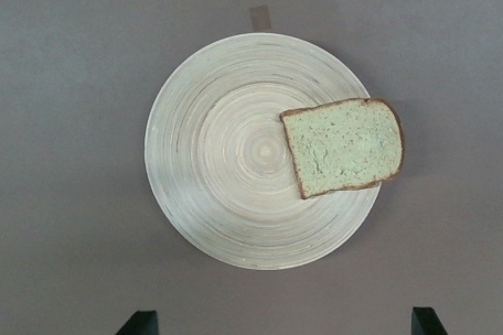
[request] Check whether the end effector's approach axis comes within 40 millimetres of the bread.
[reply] no
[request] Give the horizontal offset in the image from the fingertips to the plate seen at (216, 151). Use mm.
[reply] Estimate: 119 millimetres to the left.
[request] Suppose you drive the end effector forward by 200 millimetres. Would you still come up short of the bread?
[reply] yes
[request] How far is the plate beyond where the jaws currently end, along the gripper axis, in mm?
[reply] 402 millimetres ahead.
